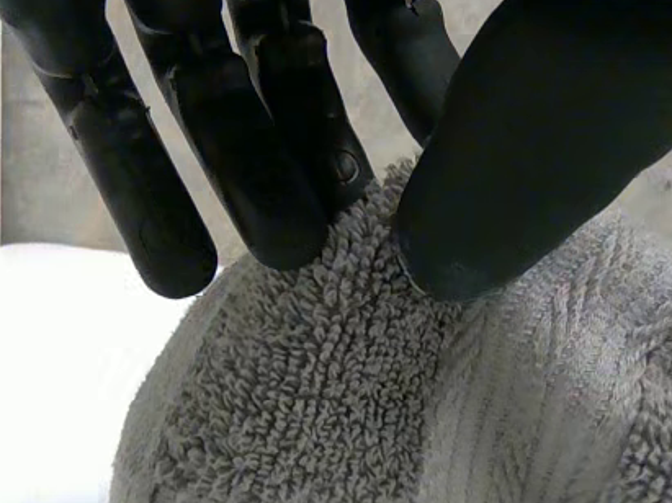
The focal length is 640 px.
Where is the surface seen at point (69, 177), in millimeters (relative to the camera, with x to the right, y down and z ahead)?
(-266, -74, 653)

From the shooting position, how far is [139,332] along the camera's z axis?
0.466 m

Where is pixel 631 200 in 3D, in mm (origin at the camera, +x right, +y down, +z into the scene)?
(306, -53, 652)

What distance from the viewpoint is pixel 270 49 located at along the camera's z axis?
0.457ft

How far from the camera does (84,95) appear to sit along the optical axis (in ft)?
0.395

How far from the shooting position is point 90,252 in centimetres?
65.5

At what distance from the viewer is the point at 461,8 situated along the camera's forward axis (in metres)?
0.610

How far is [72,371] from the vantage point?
15.53 inches

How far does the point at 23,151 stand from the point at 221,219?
8.04 inches

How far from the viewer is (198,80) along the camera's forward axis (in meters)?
0.123

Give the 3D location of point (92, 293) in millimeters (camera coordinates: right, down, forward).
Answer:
(-201, 35, 538)

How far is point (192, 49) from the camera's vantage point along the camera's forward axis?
124 mm

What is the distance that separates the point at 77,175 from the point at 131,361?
12.01 inches

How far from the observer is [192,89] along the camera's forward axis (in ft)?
0.402

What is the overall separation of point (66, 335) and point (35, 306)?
0.067 m
